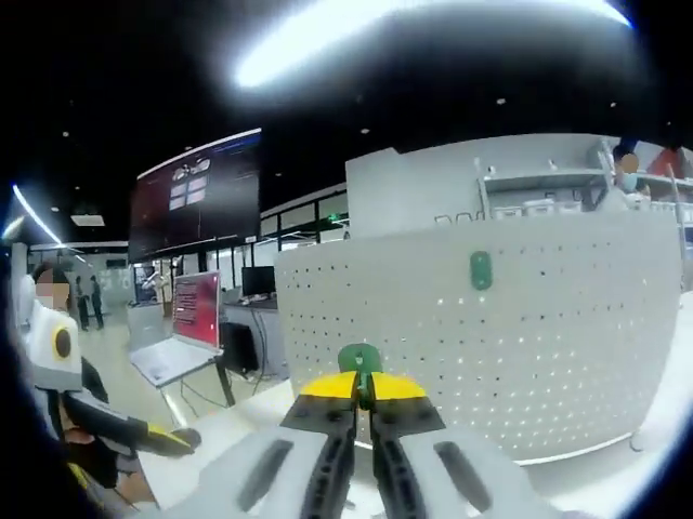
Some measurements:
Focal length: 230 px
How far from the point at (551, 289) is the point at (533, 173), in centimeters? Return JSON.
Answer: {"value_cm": 215.2}
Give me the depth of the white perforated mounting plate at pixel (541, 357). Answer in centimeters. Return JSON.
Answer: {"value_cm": 19.3}
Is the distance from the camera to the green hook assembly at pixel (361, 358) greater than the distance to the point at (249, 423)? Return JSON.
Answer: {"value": false}
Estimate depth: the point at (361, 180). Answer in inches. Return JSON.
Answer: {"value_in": 115.8}
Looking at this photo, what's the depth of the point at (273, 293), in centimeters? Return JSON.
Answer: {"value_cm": 286.2}
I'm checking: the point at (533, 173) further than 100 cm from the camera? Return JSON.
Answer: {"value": true}
